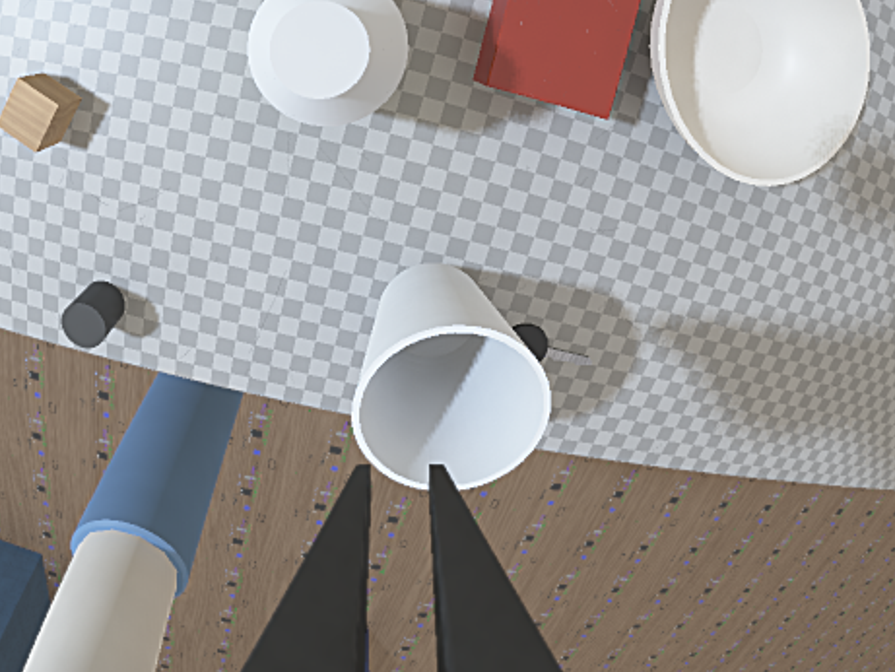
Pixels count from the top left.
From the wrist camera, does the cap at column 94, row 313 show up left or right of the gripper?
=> Left
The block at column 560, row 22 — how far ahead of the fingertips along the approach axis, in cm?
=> 15.3 centimetres
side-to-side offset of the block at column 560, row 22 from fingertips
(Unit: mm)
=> 69 millimetres to the right
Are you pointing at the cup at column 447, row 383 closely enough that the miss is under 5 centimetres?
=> No
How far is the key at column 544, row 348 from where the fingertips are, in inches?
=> 8.5 inches
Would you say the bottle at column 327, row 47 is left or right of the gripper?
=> Left
